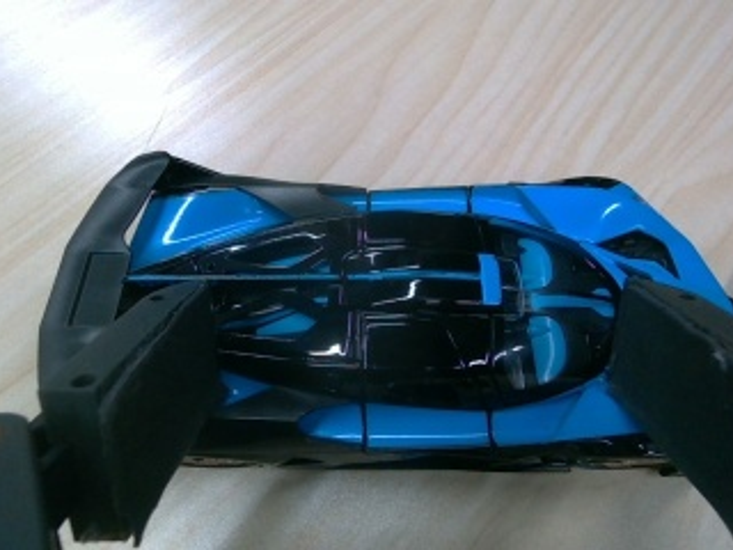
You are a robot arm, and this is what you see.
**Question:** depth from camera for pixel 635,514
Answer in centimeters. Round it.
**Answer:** It's about 11cm away.

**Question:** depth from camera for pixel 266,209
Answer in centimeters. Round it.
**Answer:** It's about 10cm away.

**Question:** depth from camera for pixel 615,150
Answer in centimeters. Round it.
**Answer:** It's about 16cm away.

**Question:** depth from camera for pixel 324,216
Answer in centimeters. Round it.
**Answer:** It's about 10cm away.

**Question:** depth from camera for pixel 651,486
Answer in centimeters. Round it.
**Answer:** It's about 12cm away.

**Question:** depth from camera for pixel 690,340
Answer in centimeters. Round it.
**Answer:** It's about 7cm away.

